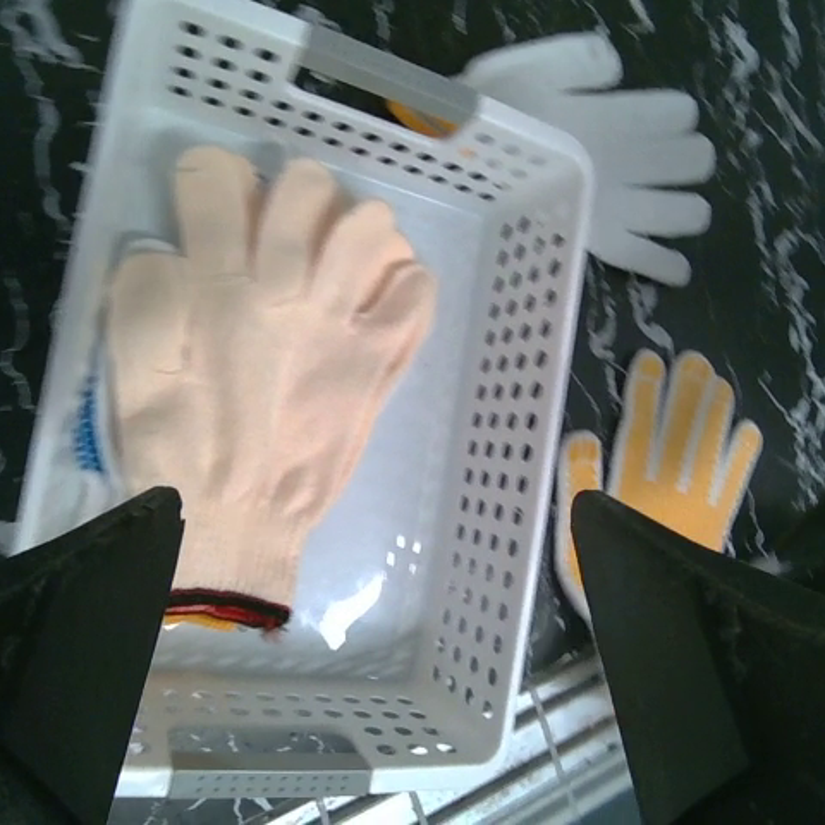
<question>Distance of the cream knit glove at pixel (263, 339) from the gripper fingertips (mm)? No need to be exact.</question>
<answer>175</answer>
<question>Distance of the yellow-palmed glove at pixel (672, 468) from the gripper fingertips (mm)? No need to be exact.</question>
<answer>337</answer>
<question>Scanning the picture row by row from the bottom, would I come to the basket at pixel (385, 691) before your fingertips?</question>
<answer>yes</answer>
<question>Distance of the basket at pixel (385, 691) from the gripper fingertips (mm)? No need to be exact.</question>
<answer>234</answer>
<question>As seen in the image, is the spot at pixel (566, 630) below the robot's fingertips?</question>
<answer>yes</answer>
